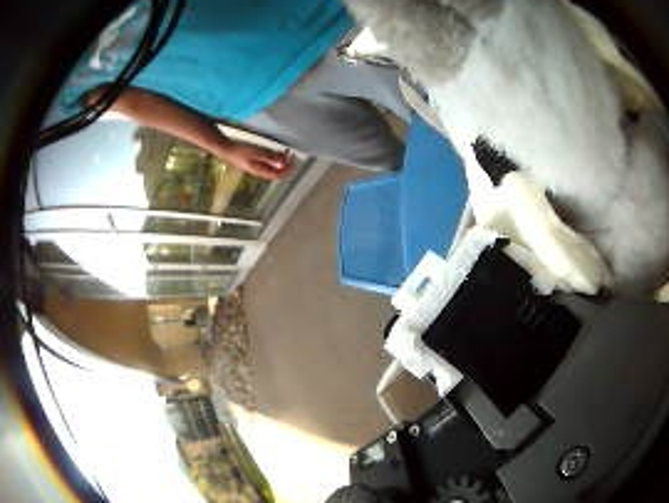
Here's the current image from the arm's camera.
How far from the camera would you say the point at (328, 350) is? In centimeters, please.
Approx. 159.0 cm.
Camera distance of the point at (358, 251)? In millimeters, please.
Approx. 778 mm.
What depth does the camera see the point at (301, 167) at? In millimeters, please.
Approx. 1658 mm.
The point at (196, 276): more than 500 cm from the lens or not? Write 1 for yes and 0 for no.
0
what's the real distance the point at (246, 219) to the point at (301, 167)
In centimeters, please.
Approx. 97.0 cm.
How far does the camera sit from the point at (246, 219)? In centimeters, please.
Approx. 214.7 cm.
